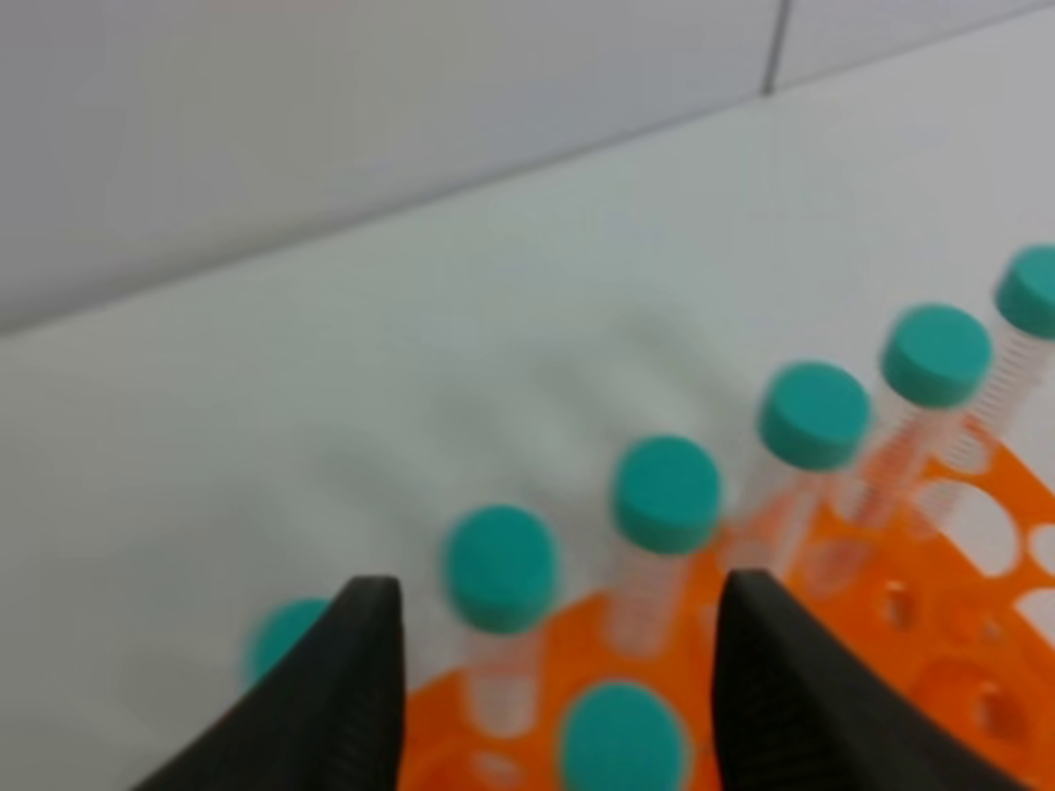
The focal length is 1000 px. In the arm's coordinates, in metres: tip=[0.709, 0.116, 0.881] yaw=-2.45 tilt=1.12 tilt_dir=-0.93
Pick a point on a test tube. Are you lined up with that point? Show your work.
Test tube: at (500, 556)
Going straight down, the gripper lands: below the picture
Error right in the picture ≈ -0.006 m
Error up in the picture ≈ 0.039 m
Picture right, in the arm's axes = (cos(yaw), sin(yaw)) = (cos(-2.45), sin(-2.45)) = (-0.770, -0.638)
Picture up, in the arm's axes = (-sin(yaw), cos(yaw)) = (0.638, -0.770)
Move = error right × picture right + error up × picture up = -0.006 × (-0.770, -0.638) + 0.039 × (0.638, -0.770) = (0.030, -0.026) m
Goal = tip + move = (0.709, 0.116) + (0.030, -0.026) = (0.739, 0.090) m
Distance to move = √(0.030² + (-0.026)²) = 0.040 m
Lined up (within 0.02 m)? 0.040 ≥ 0.02, so no
